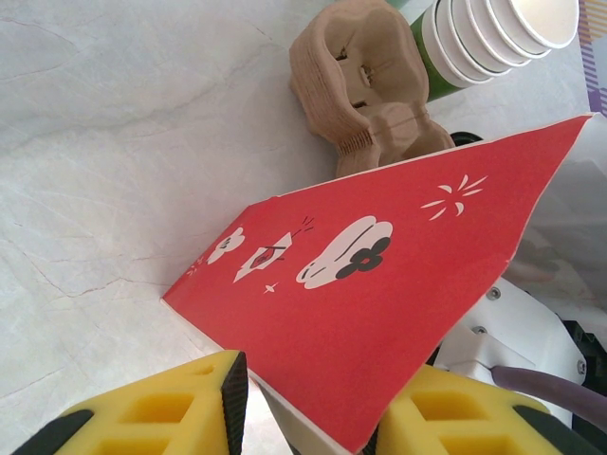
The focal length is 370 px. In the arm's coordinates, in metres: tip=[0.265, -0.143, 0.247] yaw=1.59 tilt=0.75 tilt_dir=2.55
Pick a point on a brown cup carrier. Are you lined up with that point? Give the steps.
Brown cup carrier: pixel (358, 78)
Spot straight below the gripper: (301, 369)
Offset right in the image ≈ 0.155 m
Offset up in the image ≈ 0.207 m
Image right, in the arm's axes = (cos(yaw), sin(yaw)) = (cos(1.59), sin(1.59)) = (-0.019, 1.000)
Image up, in the arm's axes = (-sin(yaw), cos(yaw)) = (-1.000, -0.019)
Move = offset right · image right + offset up · image up = 0.155 · (-0.019, 1.000) + 0.207 · (-1.000, -0.019) = (-0.210, 0.151) m
Target = tip + move = (0.265, -0.143) + (-0.210, 0.151) = (0.055, 0.008) m
Distance to move = √((-0.210)² + 0.151²) = 0.259 m
Lined up (within 0.02 m)? 0.259 ≥ 0.02, so no
